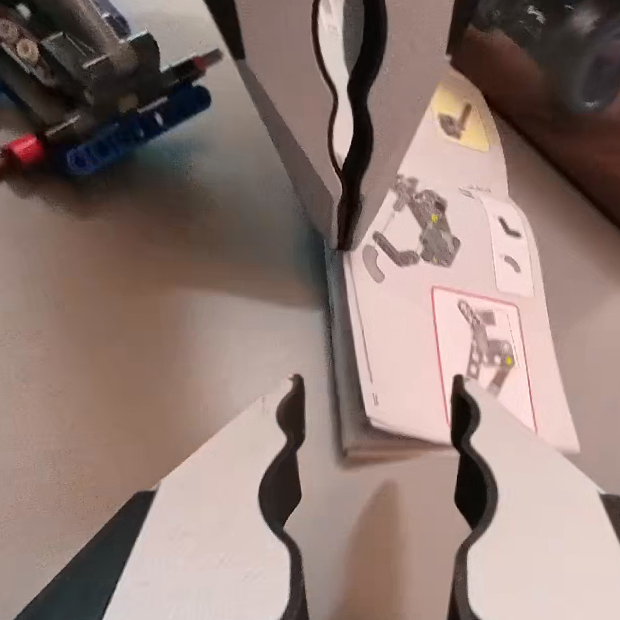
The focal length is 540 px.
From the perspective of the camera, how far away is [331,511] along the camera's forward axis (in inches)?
6.30

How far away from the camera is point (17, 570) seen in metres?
0.13

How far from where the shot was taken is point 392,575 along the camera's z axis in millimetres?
153

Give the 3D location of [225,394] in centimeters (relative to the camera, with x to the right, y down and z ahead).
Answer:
(-2.6, 3.0, 17.3)

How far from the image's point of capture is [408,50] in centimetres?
16.2

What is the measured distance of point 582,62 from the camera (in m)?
0.27

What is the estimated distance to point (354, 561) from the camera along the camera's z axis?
15.2 centimetres

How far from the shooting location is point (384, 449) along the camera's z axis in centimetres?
17.7

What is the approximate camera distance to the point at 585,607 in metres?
0.06

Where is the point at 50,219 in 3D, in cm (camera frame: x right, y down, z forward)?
(-7.9, -2.4, 19.2)

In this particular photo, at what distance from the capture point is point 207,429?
0.17 meters
